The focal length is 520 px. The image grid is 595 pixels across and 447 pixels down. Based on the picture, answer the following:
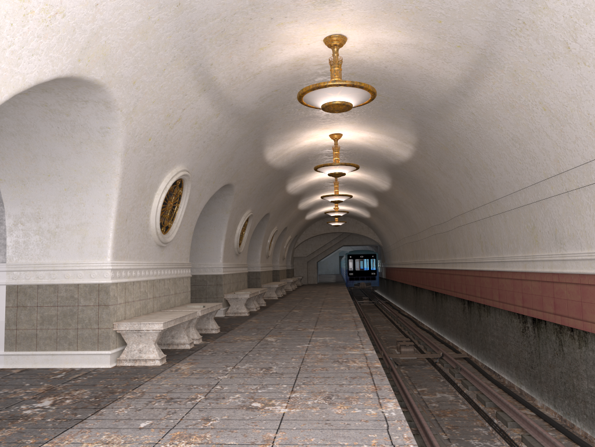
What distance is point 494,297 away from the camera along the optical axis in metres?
9.66

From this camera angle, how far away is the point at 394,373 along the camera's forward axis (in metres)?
9.24

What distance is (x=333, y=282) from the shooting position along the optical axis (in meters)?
34.3

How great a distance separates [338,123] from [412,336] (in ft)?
24.4

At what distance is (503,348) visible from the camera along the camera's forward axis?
951 centimetres

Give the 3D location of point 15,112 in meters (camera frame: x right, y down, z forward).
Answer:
(-2.92, -1.15, 5.34)

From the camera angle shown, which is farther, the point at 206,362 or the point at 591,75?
the point at 206,362

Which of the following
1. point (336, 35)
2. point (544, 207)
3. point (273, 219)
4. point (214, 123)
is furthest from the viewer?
point (273, 219)

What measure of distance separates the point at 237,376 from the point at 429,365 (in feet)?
24.2

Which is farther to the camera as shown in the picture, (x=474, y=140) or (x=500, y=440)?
(x=474, y=140)

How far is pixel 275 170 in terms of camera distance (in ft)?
42.0

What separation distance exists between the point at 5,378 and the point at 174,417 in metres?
2.67

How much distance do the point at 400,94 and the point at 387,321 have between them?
13.8 metres

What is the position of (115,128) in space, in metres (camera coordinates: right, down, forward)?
(-1.96, -1.02, 5.54)

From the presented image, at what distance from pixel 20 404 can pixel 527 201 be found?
6.77 metres

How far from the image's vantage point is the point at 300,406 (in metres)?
4.16

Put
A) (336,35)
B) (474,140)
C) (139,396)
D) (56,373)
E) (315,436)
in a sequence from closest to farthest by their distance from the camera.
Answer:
(315,436) → (139,396) → (56,373) → (336,35) → (474,140)

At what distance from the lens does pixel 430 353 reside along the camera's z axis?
1216cm

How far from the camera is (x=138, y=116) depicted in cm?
572

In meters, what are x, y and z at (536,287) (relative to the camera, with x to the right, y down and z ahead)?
(3.52, 0.95, 7.59)

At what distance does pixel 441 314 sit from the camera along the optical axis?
49.4ft

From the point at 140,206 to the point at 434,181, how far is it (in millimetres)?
7240

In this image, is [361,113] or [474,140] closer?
[474,140]
